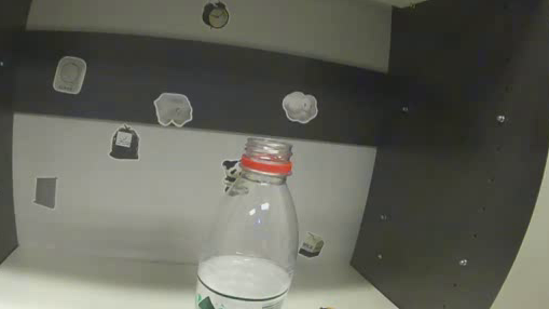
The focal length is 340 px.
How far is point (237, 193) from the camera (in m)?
0.20
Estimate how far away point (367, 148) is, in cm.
45.1
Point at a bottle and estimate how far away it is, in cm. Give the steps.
Location: (252, 238)
Opposite edges: (201, 254), (293, 271)
Apparent size = sqrt((293 - 201)^2 + (271 - 254)^2) = 94 px
Physical size ≈ 5.7 cm
Distance from the camera = focal length * physical size / apparent size = 340 * 5.7 / 94 = 20.6 cm
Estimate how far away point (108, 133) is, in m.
0.39
